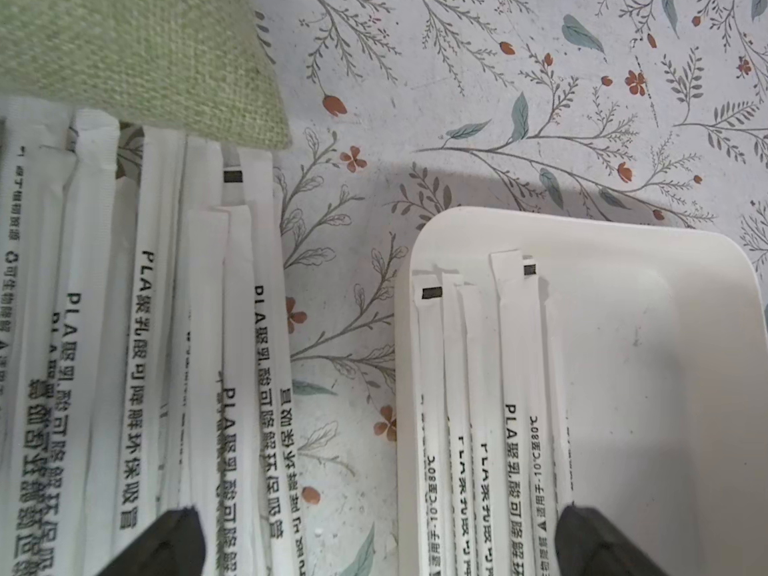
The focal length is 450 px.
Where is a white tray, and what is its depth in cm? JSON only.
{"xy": [683, 468], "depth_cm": 22.9}
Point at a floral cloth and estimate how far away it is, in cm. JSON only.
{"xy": [638, 82], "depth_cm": 27.5}
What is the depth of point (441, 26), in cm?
23.6
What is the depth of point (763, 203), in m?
0.293
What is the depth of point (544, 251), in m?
0.217
